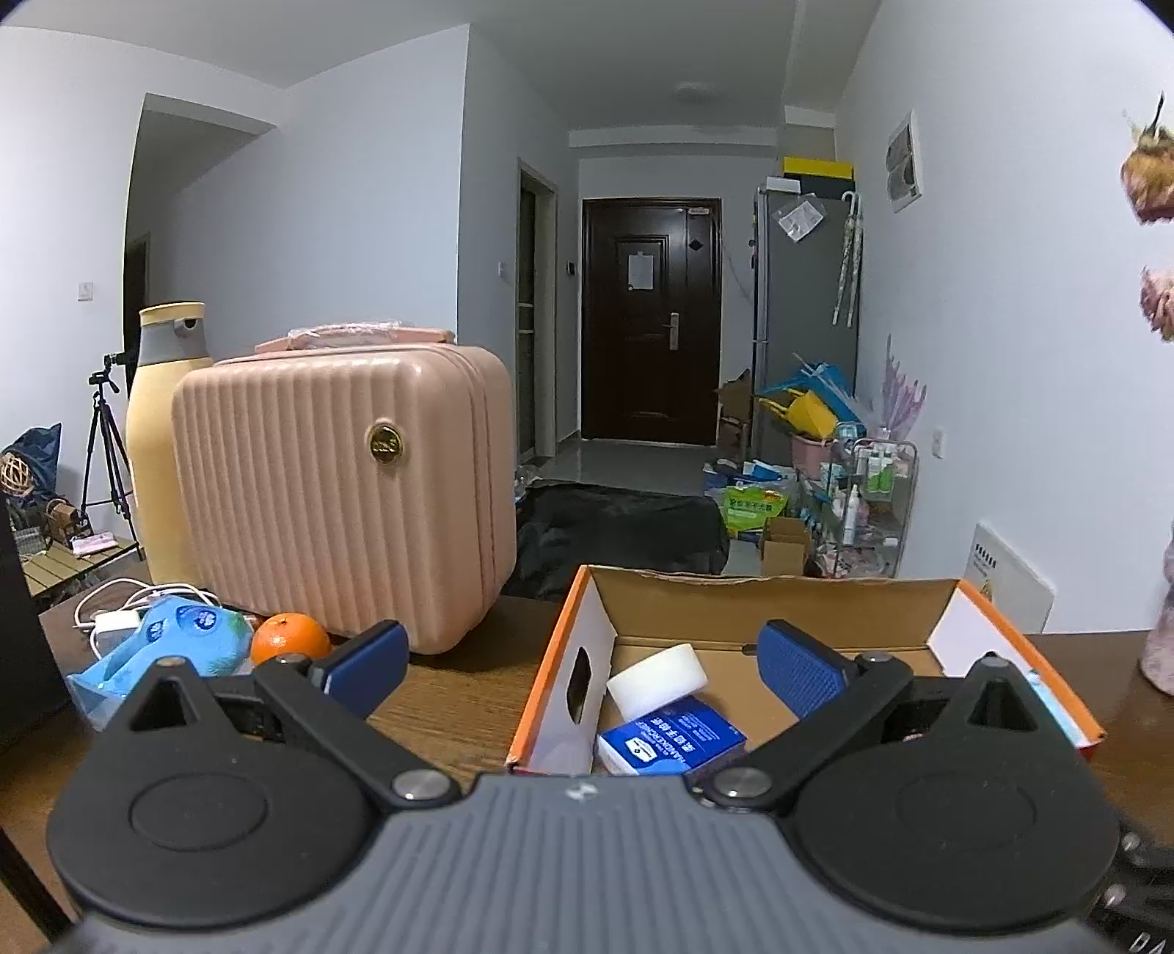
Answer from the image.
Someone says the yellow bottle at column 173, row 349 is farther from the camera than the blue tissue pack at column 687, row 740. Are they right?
yes

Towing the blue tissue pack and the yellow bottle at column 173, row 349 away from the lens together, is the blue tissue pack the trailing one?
yes

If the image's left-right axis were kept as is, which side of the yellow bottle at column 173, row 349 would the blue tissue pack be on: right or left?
right

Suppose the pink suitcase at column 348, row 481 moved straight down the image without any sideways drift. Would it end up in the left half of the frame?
yes

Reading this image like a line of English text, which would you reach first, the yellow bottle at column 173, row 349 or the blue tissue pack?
the yellow bottle

